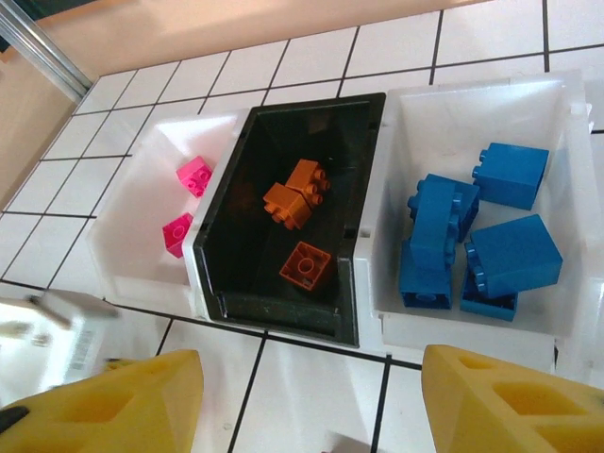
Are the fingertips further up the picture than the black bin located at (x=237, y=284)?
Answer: no
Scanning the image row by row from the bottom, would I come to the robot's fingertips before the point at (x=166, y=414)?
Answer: no
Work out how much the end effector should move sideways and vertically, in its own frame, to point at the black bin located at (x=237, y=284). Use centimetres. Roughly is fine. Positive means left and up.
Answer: (6, -10)
